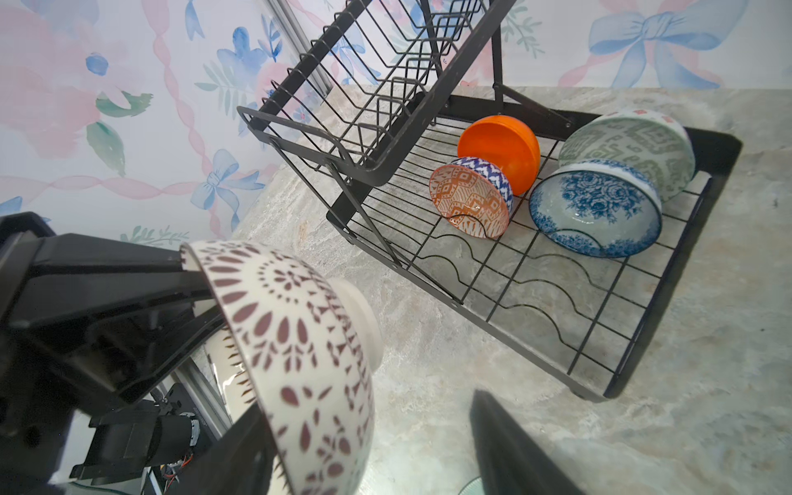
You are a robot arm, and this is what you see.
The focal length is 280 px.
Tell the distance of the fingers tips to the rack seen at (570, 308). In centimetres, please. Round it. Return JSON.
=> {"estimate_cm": 33}
